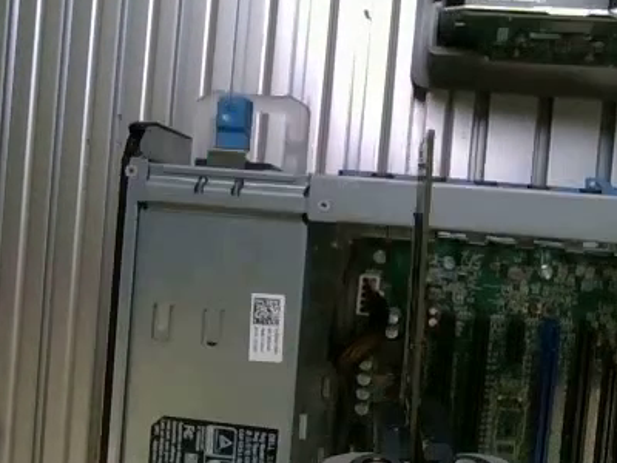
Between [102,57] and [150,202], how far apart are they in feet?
0.74

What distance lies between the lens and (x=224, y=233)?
0.23m

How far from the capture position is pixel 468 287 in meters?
0.36

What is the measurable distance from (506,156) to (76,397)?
0.33 metres

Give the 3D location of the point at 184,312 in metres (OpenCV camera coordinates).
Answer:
(-0.047, 0.031, 0.236)

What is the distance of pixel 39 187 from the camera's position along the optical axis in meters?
0.43

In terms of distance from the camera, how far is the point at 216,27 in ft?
1.33

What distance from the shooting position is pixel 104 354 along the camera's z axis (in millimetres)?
421

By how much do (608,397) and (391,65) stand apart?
24.3cm

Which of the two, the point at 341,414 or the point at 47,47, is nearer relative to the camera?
the point at 341,414

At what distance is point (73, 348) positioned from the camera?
42.6cm

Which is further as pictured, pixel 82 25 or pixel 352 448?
pixel 82 25

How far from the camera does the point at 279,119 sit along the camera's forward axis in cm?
25.8

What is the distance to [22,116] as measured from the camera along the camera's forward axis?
0.43m

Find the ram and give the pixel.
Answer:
[421, 284]

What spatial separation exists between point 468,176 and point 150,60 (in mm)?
223

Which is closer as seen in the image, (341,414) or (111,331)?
(111,331)

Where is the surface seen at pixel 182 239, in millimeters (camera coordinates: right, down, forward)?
(-47, 3, 236)
